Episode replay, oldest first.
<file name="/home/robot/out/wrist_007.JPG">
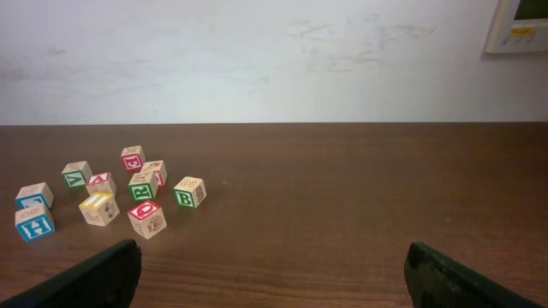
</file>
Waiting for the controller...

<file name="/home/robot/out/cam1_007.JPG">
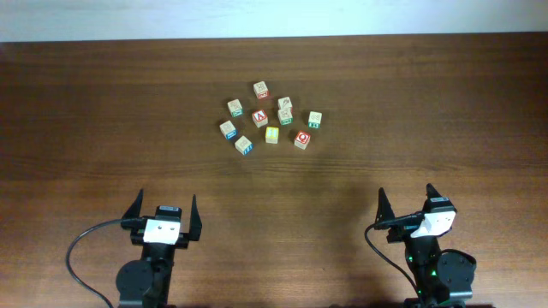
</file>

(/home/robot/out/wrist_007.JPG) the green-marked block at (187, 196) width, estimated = 5 cm.
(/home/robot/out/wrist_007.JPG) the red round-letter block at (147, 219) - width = 4 cm.
